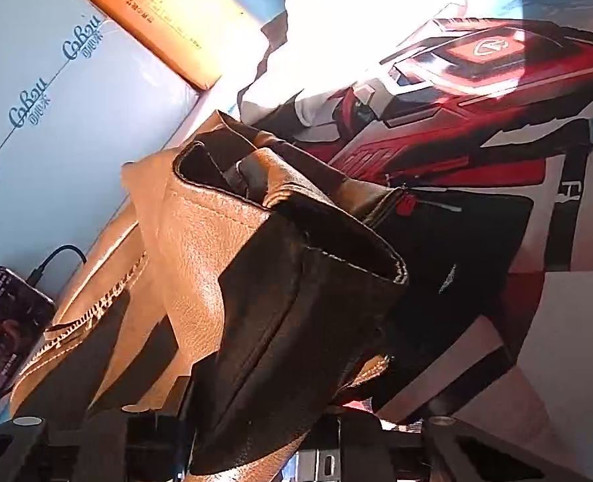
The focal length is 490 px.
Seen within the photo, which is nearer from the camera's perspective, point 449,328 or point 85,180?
point 449,328

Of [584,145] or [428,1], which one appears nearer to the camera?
[584,145]

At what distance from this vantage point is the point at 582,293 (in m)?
0.12

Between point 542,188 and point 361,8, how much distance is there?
0.21m

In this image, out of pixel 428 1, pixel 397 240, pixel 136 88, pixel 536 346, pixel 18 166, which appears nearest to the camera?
pixel 536 346

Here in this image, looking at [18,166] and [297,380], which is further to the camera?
[18,166]

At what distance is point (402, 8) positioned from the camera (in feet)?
0.91

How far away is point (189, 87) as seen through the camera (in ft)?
1.70

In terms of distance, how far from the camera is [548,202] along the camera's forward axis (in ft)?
0.47

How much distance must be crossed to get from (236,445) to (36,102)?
44.5 cm

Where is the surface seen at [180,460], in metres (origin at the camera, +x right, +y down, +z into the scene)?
(-0.023, 0.044, 0.091)

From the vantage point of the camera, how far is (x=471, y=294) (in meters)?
0.14

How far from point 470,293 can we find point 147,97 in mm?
436

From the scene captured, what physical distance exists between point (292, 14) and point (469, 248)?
32.1 cm

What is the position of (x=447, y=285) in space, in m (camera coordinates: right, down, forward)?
(0.048, 0.013, 0.151)

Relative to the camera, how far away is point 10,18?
1.301 feet

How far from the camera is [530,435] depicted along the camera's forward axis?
10.3 centimetres

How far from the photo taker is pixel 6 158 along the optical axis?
0.41 meters

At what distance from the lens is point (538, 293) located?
4.98 inches

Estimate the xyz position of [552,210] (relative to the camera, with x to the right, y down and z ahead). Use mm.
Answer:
(79, -10, 139)

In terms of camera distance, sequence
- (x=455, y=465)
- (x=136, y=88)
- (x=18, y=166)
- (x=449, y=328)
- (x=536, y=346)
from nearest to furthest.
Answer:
(x=455, y=465) < (x=536, y=346) < (x=449, y=328) < (x=18, y=166) < (x=136, y=88)

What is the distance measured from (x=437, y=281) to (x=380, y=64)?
16.1cm

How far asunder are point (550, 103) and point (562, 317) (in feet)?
0.29
